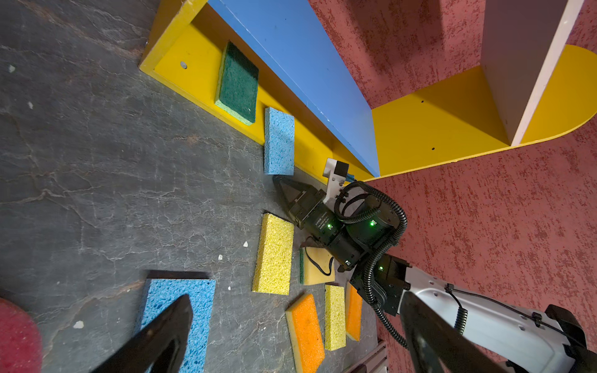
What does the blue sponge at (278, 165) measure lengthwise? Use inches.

About 5.0 in.

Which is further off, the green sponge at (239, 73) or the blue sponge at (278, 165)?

The blue sponge.

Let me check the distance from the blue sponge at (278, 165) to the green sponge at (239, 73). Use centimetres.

About 16.4 cm.

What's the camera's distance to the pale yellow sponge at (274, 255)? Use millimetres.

About 364 mm.

